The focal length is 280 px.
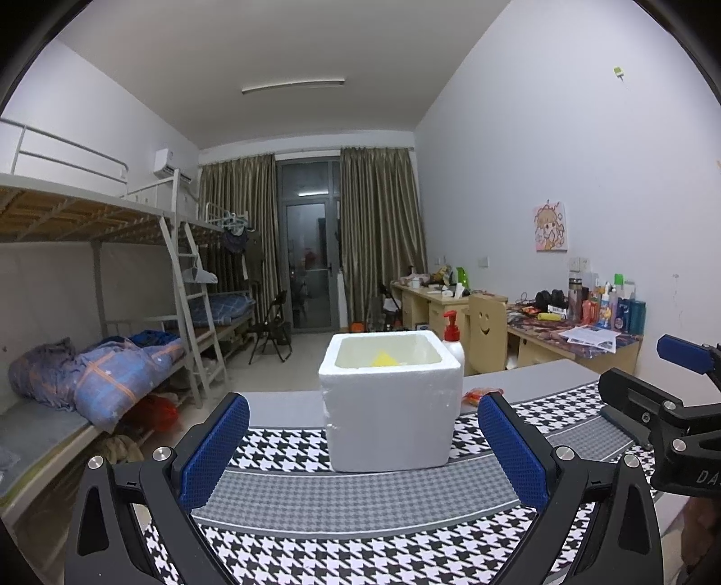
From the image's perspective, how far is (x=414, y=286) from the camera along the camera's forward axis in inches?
114.88

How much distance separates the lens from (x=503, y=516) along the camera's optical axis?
0.229m

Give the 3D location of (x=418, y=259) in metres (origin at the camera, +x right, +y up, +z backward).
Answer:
(0.811, 0.772, -3.913)

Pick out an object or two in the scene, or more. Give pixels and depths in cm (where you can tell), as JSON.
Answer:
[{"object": "houndstooth table mat", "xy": [361, 499], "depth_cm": 29.3}, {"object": "blue quilt", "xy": [99, 373]}, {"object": "white foam box", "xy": [391, 405], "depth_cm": 32.2}, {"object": "small red-orange packet", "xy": [473, 397], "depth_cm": 50.6}]

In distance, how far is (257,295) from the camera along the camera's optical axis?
3.755 metres

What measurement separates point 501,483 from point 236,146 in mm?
4695

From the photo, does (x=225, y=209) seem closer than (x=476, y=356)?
No

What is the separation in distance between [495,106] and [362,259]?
2.667 m

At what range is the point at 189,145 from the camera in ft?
9.691

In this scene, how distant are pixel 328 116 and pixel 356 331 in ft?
9.797

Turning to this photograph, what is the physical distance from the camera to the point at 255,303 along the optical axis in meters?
3.766

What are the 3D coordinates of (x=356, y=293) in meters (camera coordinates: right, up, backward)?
(-0.086, 0.283, -3.916)

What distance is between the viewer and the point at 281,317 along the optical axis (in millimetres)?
3733

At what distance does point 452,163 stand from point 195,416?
3424mm

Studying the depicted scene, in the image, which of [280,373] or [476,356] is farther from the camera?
[280,373]

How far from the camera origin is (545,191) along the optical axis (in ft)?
4.443

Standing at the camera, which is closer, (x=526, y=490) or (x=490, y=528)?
(x=526, y=490)

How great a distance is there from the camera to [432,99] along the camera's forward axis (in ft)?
8.724
